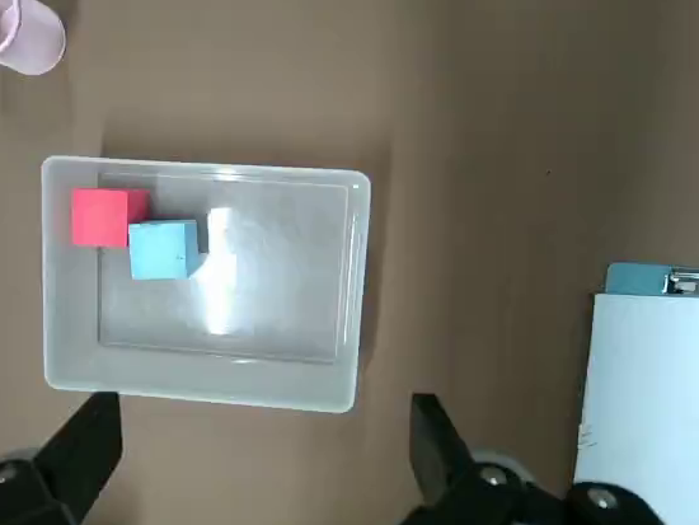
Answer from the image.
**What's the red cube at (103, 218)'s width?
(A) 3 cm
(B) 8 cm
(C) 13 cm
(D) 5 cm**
B

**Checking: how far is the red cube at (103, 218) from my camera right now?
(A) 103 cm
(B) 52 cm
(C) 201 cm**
B

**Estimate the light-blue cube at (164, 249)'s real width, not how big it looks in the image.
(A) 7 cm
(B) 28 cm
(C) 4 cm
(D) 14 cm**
A

